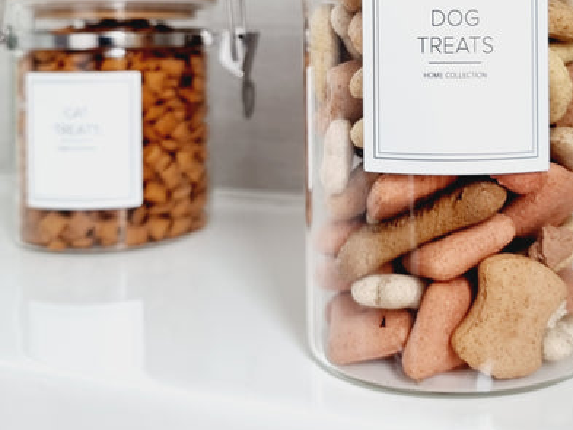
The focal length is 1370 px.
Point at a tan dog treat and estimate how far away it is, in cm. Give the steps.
Position in the image: (419, 228)
Edge pixels: (337, 263), (503, 190)
Size in pixels = sqrt((503 - 337)^2 + (263 - 190)^2) = 181 px
Actual size: about 5.7 cm
Distance from the camera = focal length * actual size / size in pixels = 1370 * 5.7 / 181 = 43.1 cm
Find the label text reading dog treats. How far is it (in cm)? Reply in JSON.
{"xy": [455, 61], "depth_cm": 42.4}
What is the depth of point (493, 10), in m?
0.425
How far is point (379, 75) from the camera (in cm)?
43.1
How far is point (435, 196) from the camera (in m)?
0.432
